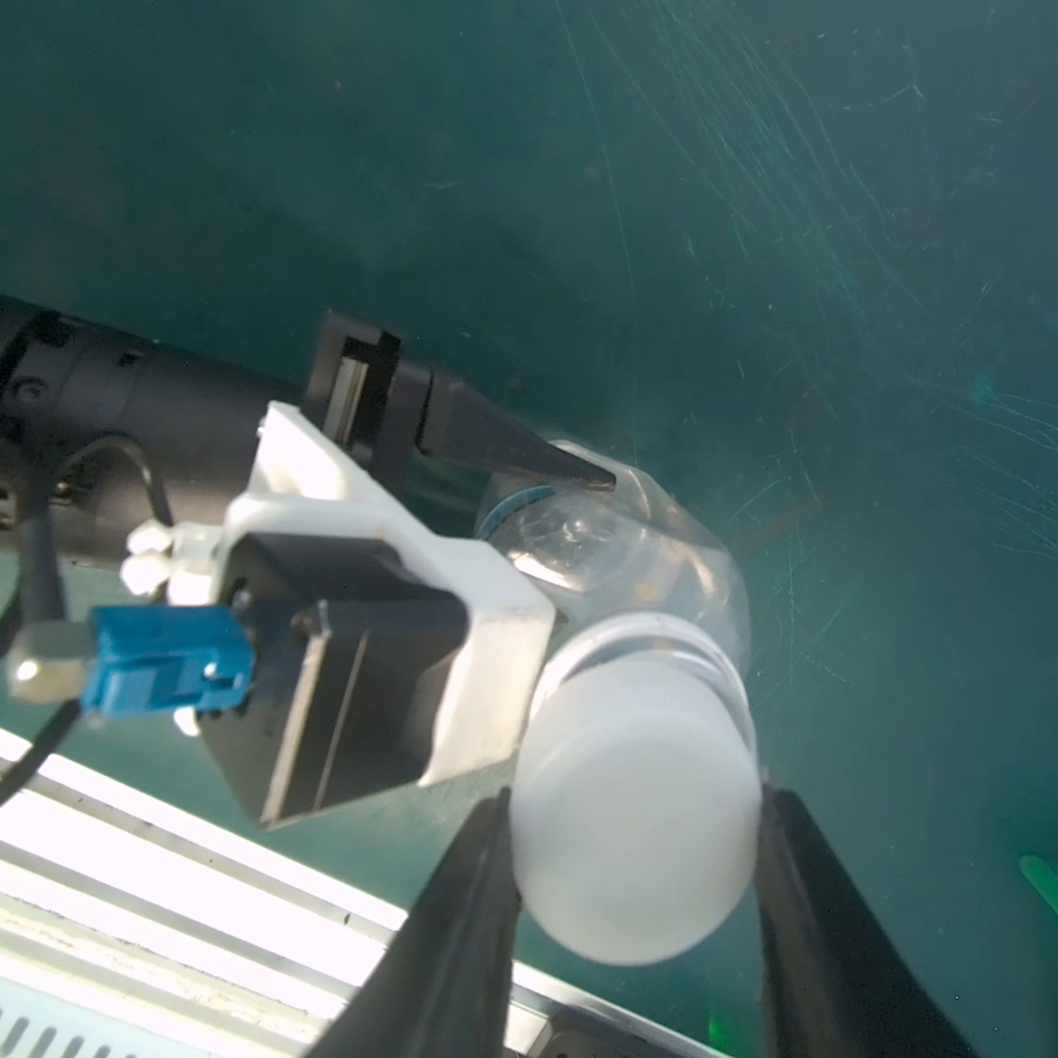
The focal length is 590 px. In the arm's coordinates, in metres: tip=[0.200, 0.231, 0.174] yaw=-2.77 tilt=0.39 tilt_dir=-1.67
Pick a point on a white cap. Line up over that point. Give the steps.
White cap: pixel (639, 860)
Spot straight below the gripper: (618, 835)
Gap right in the image ≈ 0.002 m
Gap up in the image ≈ 0.002 m
Image right, in the arm's axes = (cos(yaw), sin(yaw)) = (cos(-2.77), sin(-2.77)) = (-0.932, -0.363)
Image up, in the arm's axes = (-sin(yaw), cos(yaw)) = (0.363, -0.932)
Move = gap right * image right + gap up * image up = 0.002 * (-0.932, -0.363) + 0.002 * (0.363, -0.932) = (-0.001, -0.003) m
Target = tip + move = (0.200, 0.231) + (-0.001, -0.003) = (0.199, 0.228) m
Length of the move = sqrt((-0.001)^2 + (-0.003)^2) = 0.003 m
Lined up already (within 0.02 m)? 0.003 < 0.02, so yes
